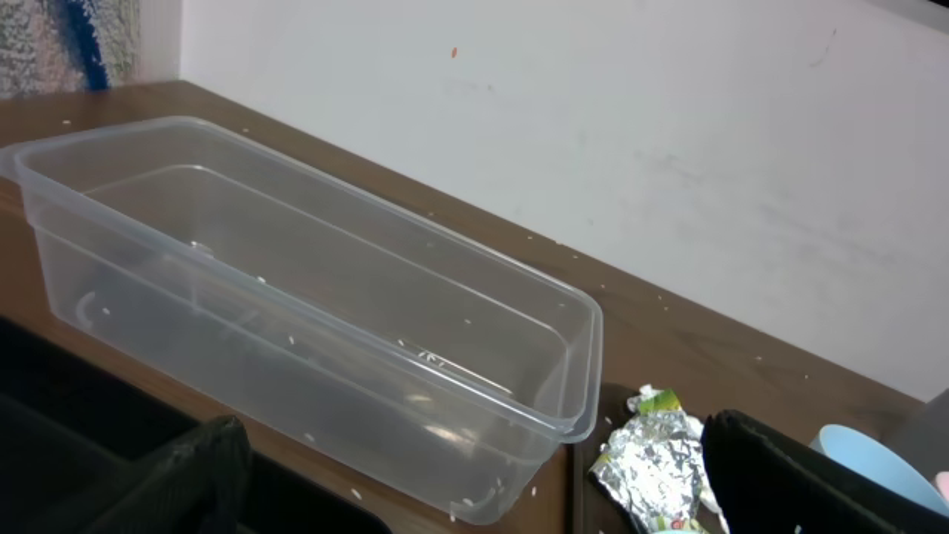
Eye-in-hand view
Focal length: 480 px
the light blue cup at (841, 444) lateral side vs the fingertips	right
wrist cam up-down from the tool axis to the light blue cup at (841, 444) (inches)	6 down
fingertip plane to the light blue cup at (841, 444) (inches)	6
